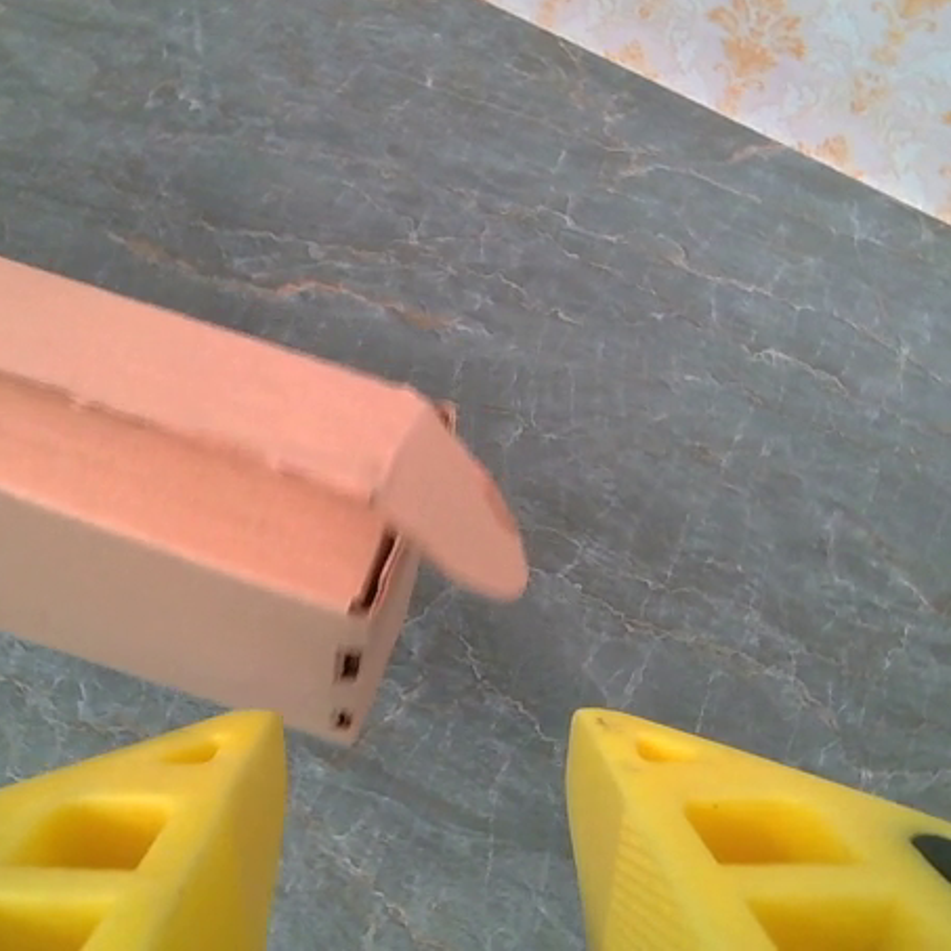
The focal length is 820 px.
> If the two vertical halves of the frame changed places, would the part of the box at (168, 498) be found to the right of the centre line?
Yes.
> Would turning the camera right swing it away from or toward the lid at (318, 420)?
Away from.
